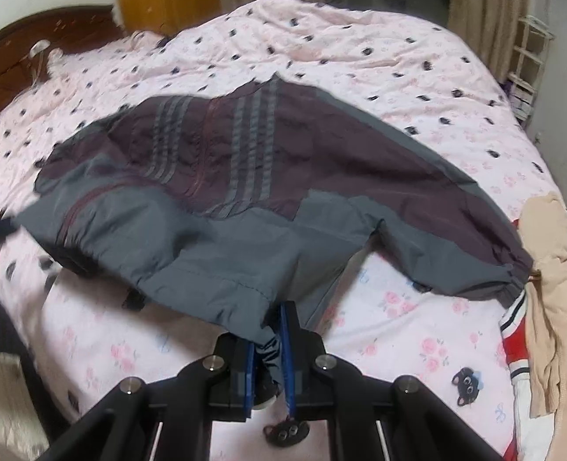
Between pixel column 143, row 338 and pixel column 59, row 146, the lens is nearest to pixel column 143, row 338.
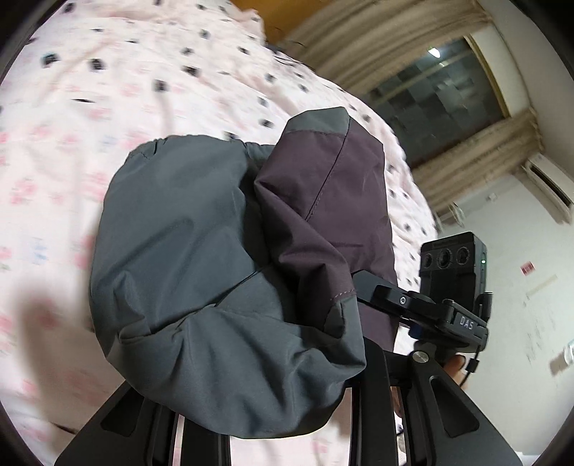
Between pixel column 418, row 140 and pixel column 411, row 275, the lens is nearest to pixel column 411, row 275.
